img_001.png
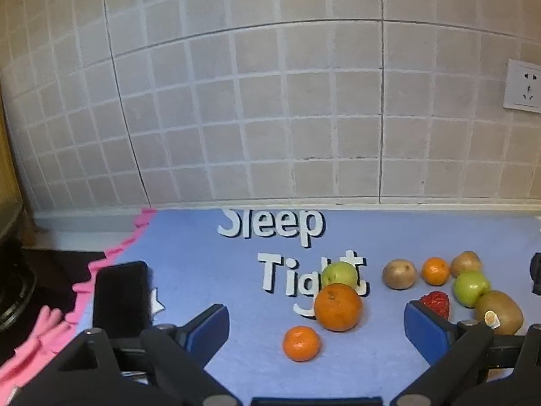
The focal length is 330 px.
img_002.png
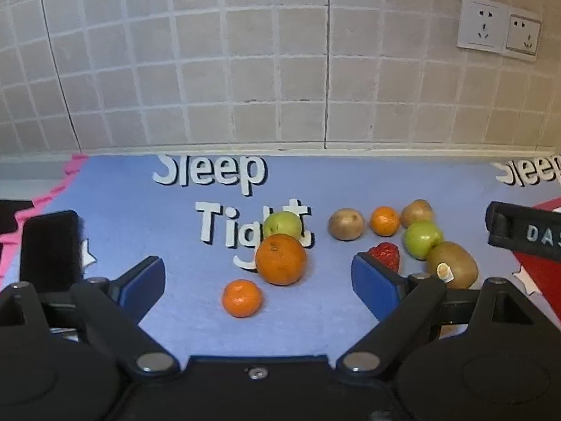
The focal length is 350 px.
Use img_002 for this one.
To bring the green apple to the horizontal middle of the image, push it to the left.
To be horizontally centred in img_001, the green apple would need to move left.
